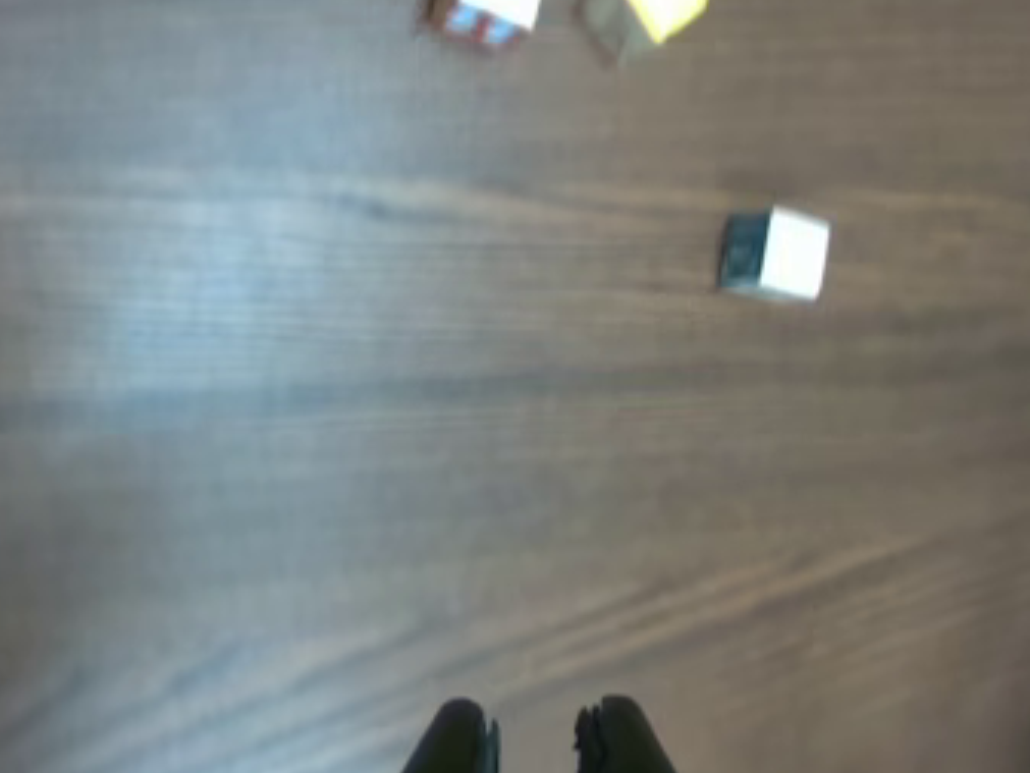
I'd like to know the width of the block at (774, 242).
4.1 centimeters
Depth to the block at (774, 242), please.
39.6 centimeters
